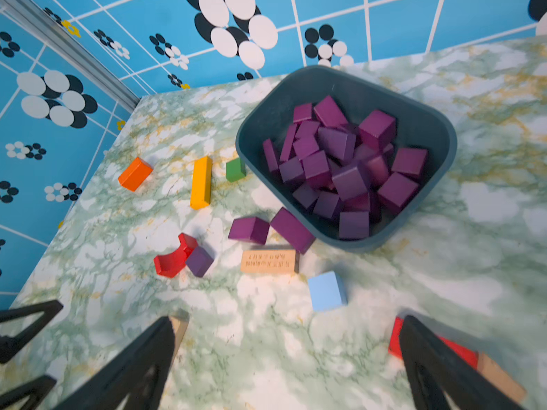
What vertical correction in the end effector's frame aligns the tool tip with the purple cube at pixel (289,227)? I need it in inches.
Shift 3 in down.

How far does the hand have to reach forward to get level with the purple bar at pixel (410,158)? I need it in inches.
Estimated 7 in.

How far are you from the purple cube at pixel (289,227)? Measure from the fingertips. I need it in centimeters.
Close to 20 cm.

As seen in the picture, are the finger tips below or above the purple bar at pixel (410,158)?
In the picture, the finger tips are below the purple bar at pixel (410,158).

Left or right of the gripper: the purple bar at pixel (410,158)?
Hmm, right.

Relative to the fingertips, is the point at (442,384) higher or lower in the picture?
In the picture, the point at (442,384) appears lower than the fingertips.

